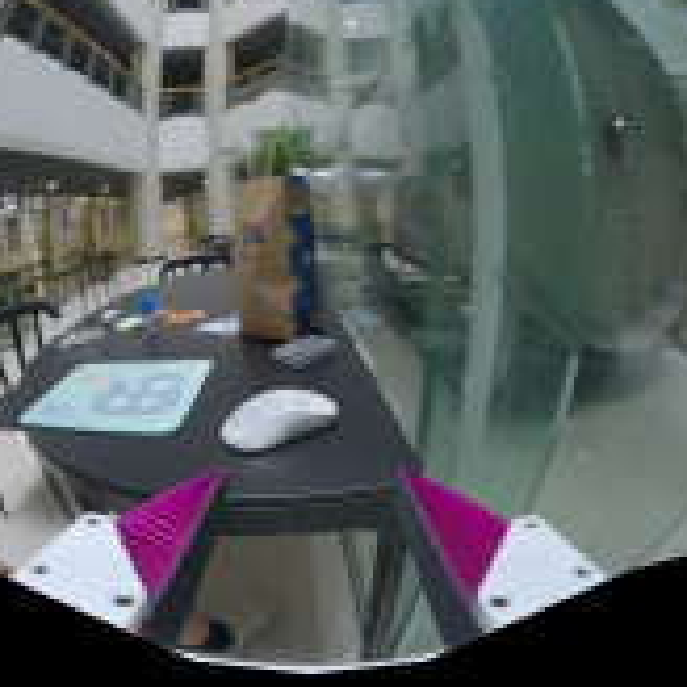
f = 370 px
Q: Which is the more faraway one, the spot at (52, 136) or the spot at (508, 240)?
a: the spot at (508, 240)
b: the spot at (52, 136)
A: b
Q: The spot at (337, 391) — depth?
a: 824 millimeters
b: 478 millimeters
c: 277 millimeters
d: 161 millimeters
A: b
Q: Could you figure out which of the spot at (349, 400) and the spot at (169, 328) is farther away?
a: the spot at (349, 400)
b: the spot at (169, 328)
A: b
